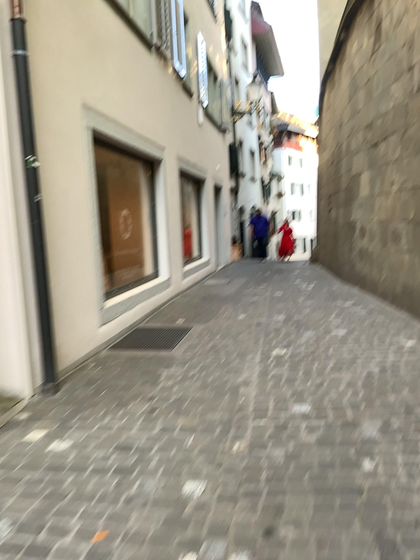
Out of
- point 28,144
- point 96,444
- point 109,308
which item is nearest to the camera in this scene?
point 96,444

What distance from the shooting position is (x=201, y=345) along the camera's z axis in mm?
4398

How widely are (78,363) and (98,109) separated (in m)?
2.47

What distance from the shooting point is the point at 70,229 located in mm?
3904

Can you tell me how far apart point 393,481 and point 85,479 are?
139cm

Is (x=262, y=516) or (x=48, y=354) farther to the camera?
(x=48, y=354)

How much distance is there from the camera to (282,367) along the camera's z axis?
3627mm

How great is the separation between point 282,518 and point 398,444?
82cm

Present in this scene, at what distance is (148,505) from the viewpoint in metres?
1.98

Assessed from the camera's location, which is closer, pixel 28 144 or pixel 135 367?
pixel 28 144

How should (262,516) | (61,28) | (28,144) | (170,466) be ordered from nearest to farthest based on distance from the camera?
(262,516) < (170,466) < (28,144) < (61,28)

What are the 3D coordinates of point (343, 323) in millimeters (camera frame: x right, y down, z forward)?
(1393, 517, 4836)

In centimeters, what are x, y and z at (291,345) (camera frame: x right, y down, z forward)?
(74, 65, 421)

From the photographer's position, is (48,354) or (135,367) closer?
(48,354)

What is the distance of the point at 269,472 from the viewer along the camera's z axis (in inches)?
86.3

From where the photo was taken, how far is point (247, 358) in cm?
392

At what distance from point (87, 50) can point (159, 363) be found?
2926 millimetres

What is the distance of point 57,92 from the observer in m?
3.68

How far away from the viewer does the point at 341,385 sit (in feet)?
10.4

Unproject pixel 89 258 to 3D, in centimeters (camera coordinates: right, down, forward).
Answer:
(-107, -14, 419)

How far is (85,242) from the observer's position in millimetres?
4133

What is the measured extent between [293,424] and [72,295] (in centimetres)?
213

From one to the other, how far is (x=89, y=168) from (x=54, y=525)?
10.6 feet
